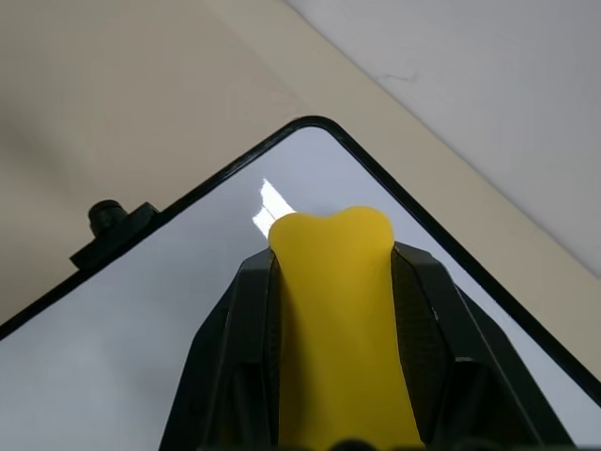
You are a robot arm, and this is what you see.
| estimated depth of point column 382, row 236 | 9.6cm |
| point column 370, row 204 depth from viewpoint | 11.7cm |
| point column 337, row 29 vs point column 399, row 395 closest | Point column 399, row 395 |
